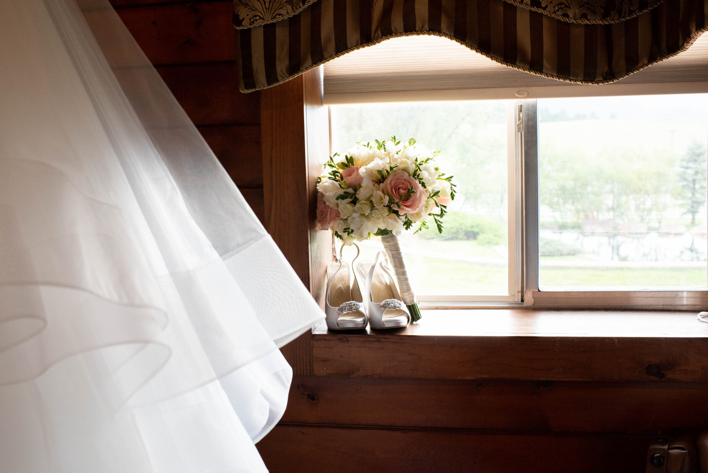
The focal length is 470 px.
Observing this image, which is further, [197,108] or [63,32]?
[197,108]

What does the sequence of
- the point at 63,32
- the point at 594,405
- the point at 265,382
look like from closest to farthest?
1. the point at 63,32
2. the point at 265,382
3. the point at 594,405

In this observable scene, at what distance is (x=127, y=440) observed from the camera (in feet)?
1.57

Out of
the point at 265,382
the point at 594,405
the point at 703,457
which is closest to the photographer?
the point at 265,382

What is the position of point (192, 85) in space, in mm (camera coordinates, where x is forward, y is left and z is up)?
(1179, 407, 378)

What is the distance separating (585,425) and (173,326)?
3.47 ft

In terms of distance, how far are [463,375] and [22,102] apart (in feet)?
3.28

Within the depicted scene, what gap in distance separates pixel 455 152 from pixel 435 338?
1.84 ft

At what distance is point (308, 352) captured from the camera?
116 centimetres

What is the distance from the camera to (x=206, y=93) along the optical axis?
3.86 ft

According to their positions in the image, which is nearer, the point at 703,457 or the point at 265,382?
the point at 265,382

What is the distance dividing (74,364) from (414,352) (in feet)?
2.63

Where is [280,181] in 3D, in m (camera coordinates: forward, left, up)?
(1.16, 0.18, 0.14)

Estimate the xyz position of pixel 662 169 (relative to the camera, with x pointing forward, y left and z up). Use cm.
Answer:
(132, -87, 19)

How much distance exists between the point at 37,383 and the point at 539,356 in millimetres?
993

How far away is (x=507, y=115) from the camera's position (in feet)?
4.44

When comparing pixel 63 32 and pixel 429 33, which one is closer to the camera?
pixel 63 32

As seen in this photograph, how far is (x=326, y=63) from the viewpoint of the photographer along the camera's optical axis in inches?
49.3

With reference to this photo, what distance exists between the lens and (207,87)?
1.18 metres

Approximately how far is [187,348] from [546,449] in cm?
102

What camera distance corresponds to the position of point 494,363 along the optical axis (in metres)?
1.11

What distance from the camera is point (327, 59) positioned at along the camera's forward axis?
1.07 m

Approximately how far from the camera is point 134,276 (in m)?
0.46
